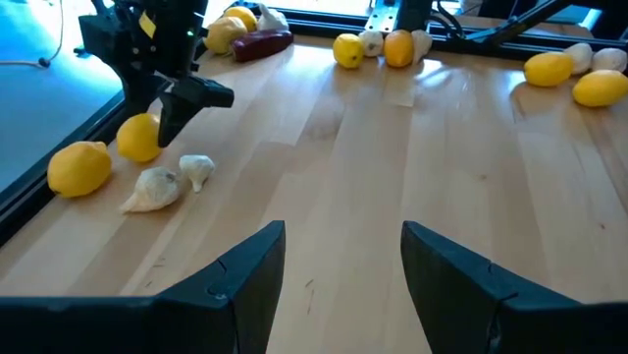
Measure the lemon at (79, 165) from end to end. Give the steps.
Physical size ≈ 5.9 cm
Edges: (79, 142), (79, 196)
Size in pixels = 196 − 142 = 54 px
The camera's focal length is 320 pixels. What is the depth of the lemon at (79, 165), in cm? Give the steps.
Depth = focal length × physical size / size in pixels = 320 × 5.9 / 54 = 35.0 cm
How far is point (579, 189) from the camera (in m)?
0.359
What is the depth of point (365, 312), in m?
0.273
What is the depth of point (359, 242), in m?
0.317
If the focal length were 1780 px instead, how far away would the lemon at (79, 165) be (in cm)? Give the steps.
Depth = focal length × physical size / size in pixels = 1780 × 5.9 / 54 = 194.5 cm
